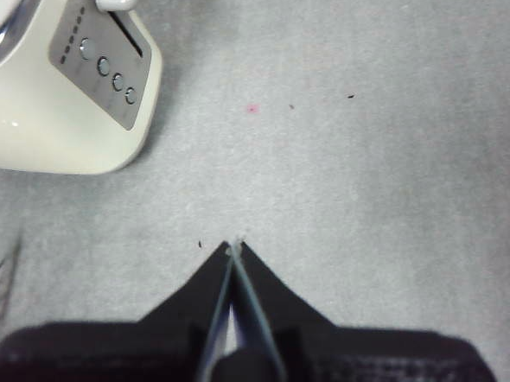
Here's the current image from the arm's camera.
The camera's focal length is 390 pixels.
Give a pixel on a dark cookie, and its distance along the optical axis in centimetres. no dark cookie visible
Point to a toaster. (52, 97)
